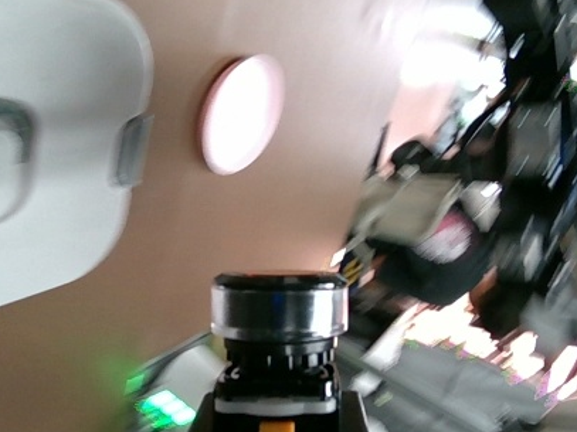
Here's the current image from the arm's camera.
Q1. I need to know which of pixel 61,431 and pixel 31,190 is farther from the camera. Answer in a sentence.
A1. Between pixel 31,190 and pixel 61,431, the one that lies farther from the camera is pixel 61,431.

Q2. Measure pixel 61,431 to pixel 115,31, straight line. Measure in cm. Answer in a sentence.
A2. The distance separating pixel 61,431 and pixel 115,31 is roughly 63.6 cm.

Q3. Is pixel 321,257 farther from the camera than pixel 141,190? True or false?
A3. true

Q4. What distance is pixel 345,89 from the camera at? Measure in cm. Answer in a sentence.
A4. The z-distance from the camera to pixel 345,89 is 117.9 cm.

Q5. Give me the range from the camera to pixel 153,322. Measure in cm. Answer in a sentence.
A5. In this image, the depth of pixel 153,322 is roughly 90.7 cm.

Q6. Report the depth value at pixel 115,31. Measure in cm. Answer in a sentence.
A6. From where the picture was taken, pixel 115,31 is about 40.9 cm away.

